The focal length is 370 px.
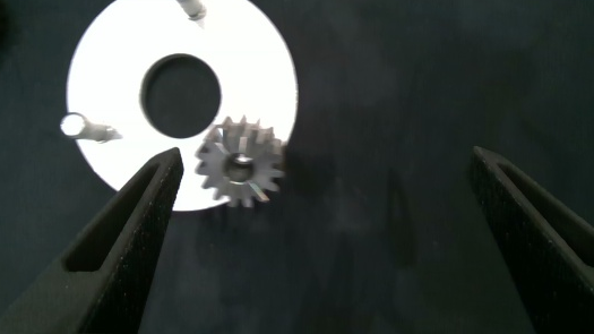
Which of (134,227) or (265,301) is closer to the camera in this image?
(134,227)

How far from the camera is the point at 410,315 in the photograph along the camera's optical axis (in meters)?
0.224

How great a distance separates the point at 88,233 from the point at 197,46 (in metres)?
0.161

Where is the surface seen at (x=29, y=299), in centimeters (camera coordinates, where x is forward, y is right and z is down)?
(6.7, -5.0, 2.5)

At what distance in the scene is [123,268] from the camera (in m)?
0.079

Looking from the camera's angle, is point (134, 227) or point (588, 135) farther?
point (588, 135)

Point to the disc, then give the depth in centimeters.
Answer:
(252,63), 21.8 centimeters

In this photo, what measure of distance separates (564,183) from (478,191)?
143mm

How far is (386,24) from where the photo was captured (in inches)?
8.67

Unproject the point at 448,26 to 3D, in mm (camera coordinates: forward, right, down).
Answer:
(220, 89, -83)

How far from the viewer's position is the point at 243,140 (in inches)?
6.60

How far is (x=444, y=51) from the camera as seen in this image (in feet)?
0.722

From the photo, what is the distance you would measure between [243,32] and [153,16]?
0.055m

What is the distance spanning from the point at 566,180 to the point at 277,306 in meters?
0.190

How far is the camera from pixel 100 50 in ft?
0.721

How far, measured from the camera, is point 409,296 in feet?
0.735

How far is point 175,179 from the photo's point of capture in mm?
117
